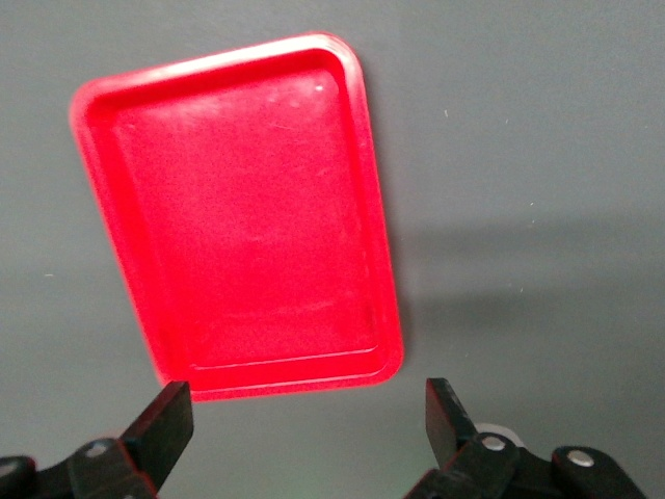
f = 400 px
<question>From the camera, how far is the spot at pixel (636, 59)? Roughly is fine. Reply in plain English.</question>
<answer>Maybe 337mm.</answer>
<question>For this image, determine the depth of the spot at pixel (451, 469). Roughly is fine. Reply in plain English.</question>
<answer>Roughly 91mm from the viewpoint.</answer>
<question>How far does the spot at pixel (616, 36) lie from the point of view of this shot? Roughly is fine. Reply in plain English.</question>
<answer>The depth is 333mm.</answer>
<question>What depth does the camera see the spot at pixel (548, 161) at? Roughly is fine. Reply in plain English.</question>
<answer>I'd estimate 366mm.</answer>
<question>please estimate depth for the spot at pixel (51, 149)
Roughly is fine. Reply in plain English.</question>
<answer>The camera is 400mm from the spot at pixel (51, 149).</answer>
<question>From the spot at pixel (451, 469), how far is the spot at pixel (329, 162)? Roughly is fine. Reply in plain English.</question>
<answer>Estimated: 321mm.</answer>
